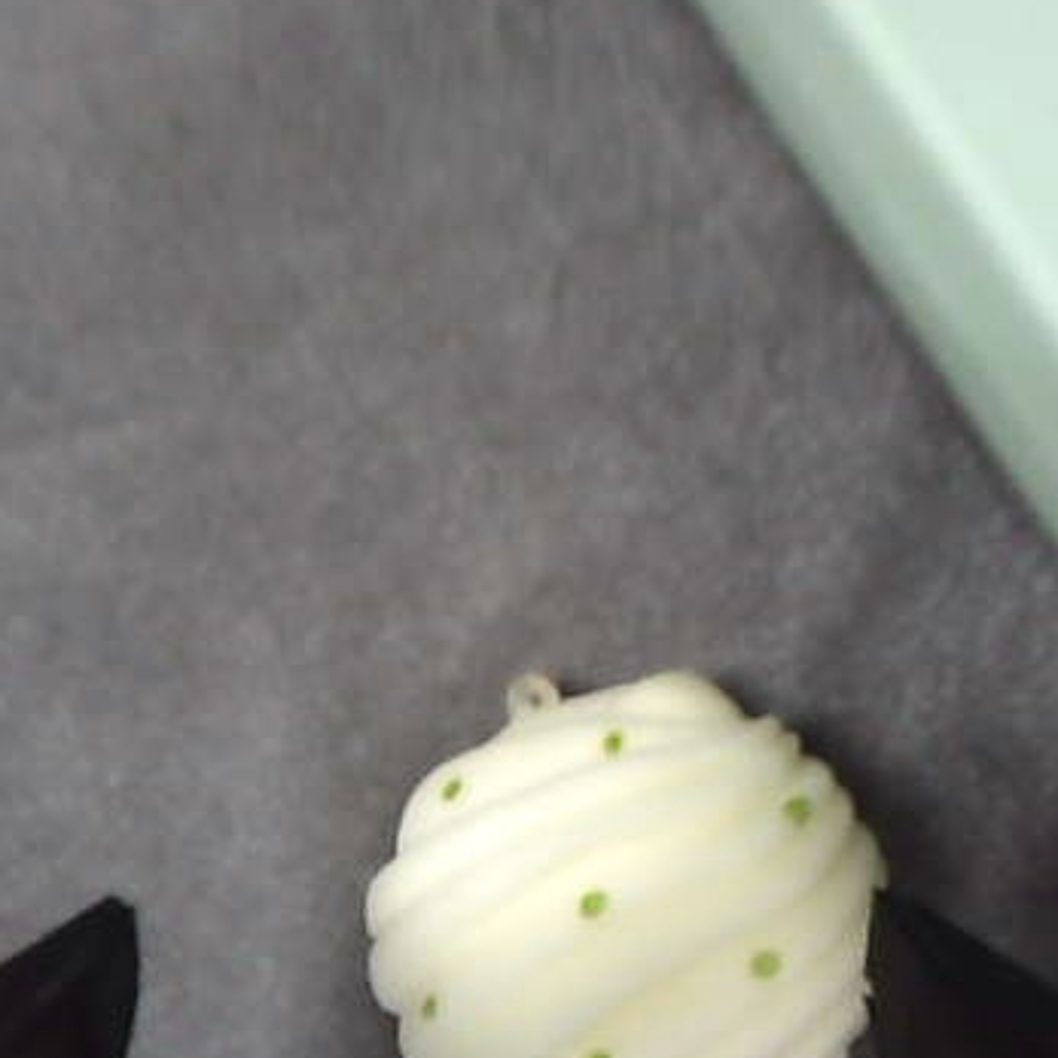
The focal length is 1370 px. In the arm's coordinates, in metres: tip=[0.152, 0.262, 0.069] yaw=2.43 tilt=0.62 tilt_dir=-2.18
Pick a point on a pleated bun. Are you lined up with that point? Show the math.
Pleated bun: at (626, 919)
Where the gripper would land if it went straight down: (519, 943)
Gap right in the image ≈ 0.011 m
Gap up in the image ≈ 0.003 m
Image right, in the arm's axes = (cos(yaw), sin(yaw)) = (cos(2.43), sin(2.43)) = (-0.757, 0.653)
Image up, in the arm's axes = (-sin(yaw), cos(yaw)) = (-0.653, -0.757)
Move = gap right × image right + gap up × image up = 0.011 × (-0.757, 0.653) + 0.003 × (-0.653, -0.757) = (-0.010, 0.005) m
Target = tip + move = (0.152, 0.262) + (-0.010, 0.005) = (0.142, 0.267) m
Distance to move = √((-0.010)² + 0.005²) = 0.011 m
Lined up (within 0.02 m)? 0.011 < 0.02, so yes
